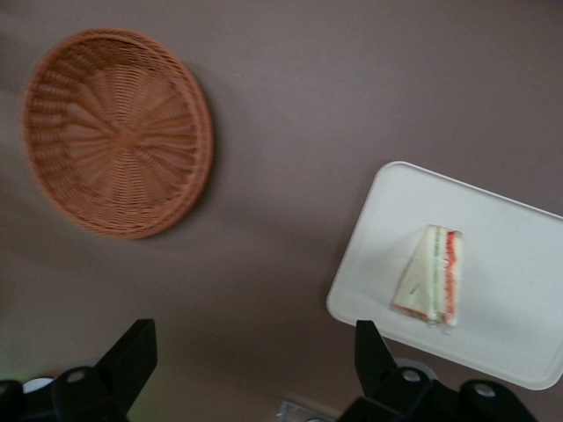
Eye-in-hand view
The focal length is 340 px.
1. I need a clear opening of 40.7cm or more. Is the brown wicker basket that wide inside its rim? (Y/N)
N
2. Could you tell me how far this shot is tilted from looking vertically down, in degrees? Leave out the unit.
12
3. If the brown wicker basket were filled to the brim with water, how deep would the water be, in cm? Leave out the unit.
4.6
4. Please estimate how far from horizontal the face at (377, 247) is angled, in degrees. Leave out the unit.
1
